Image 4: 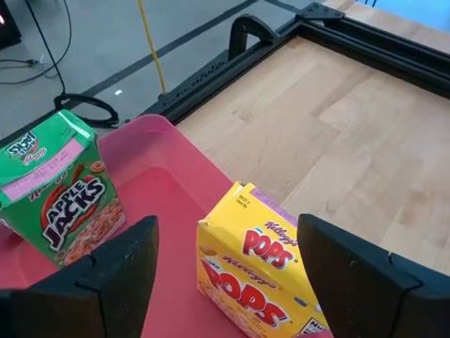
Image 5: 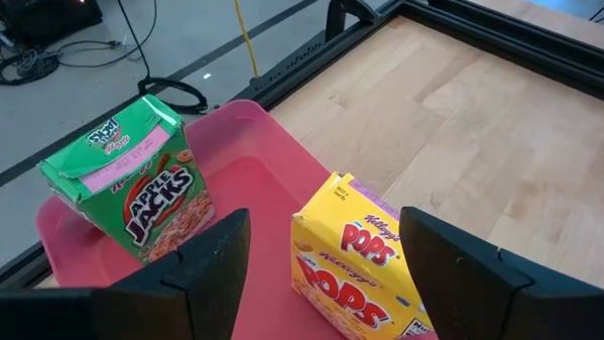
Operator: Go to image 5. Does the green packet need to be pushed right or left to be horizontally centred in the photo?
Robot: right
